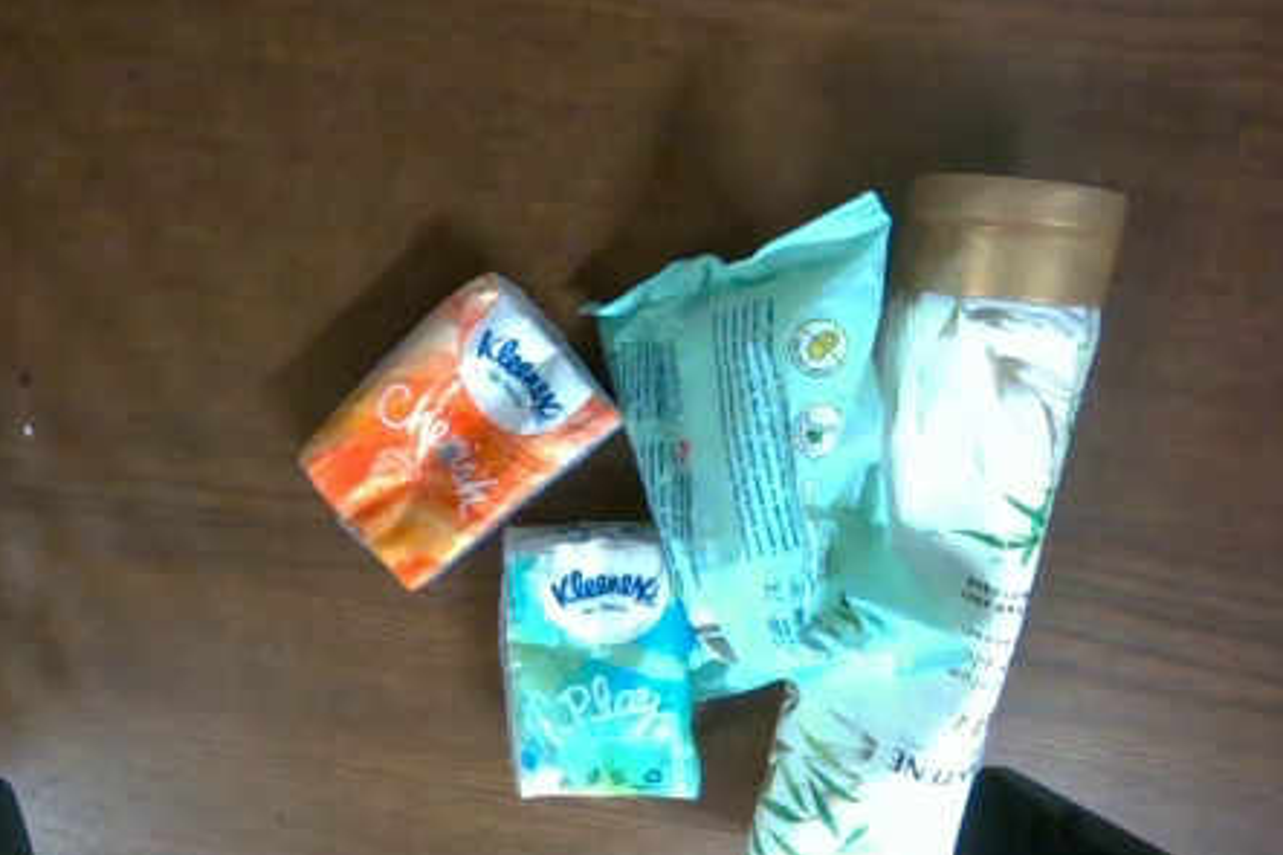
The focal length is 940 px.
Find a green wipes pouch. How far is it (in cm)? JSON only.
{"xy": [760, 433], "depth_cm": 22.4}
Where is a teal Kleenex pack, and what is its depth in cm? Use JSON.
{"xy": [603, 668], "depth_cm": 25.4}
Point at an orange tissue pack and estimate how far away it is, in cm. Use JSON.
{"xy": [461, 433], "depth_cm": 25.1}
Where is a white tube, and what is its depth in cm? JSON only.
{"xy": [934, 610], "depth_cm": 22.7}
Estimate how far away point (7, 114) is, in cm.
26.9
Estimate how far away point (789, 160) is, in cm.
25.6
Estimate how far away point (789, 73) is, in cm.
25.2
